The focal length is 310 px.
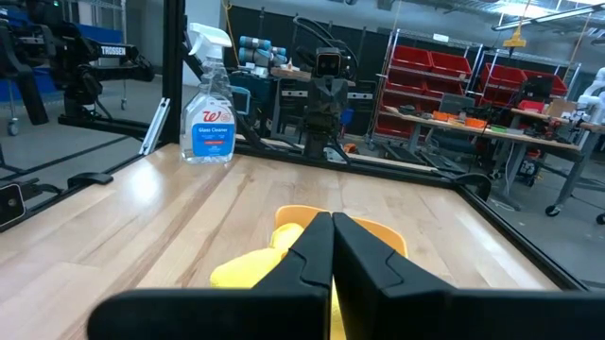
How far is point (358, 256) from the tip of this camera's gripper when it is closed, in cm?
3.7

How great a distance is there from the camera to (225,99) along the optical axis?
630mm

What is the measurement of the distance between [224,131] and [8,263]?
406 mm

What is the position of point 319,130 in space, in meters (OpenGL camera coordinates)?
(0.033, 0.097, -0.736)

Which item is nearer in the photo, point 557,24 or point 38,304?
point 38,304

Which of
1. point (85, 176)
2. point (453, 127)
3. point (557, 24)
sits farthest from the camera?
point (557, 24)

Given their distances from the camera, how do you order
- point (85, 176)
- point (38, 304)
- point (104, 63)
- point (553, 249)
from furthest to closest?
point (553, 249) → point (104, 63) → point (85, 176) → point (38, 304)

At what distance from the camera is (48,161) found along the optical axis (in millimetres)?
2441

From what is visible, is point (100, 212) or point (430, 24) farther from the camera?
point (430, 24)

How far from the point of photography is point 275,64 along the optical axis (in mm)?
2860

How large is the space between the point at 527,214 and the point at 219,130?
3302 millimetres

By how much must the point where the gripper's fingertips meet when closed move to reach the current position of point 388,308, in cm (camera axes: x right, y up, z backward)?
(0.5, -0.6, 5.4)

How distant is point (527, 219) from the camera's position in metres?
2.802

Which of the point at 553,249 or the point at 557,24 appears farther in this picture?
the point at 557,24

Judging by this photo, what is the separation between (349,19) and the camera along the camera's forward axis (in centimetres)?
437.7

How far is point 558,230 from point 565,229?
11.7 centimetres

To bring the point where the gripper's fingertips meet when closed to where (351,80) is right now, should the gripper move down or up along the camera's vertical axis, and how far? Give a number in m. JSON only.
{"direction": "up", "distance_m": 0.193}

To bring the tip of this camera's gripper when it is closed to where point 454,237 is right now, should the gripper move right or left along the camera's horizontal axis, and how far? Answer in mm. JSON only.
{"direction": "right", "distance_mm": 244}

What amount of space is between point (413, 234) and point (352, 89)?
29.7 cm

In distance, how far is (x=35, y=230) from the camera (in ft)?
1.184

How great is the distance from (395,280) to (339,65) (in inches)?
22.29

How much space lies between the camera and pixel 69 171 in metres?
2.325

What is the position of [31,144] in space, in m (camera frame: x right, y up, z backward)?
(-2.472, 0.244, -2.730)

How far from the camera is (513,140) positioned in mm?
2833

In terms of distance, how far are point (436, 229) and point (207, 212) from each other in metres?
0.388

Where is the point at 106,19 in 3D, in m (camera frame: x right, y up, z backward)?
(-2.599, 1.984, -3.948)

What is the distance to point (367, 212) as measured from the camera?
0.555 meters
